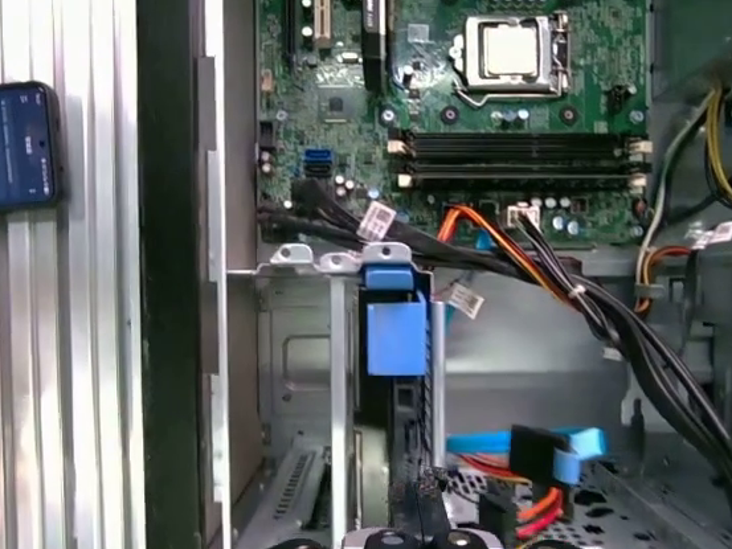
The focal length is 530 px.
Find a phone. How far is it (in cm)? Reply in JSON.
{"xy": [7, 144], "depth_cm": 32.9}
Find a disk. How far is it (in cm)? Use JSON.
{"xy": [395, 330], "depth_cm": 19.1}
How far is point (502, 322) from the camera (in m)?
0.351
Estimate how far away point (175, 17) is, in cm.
17.0
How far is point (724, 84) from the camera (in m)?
0.311
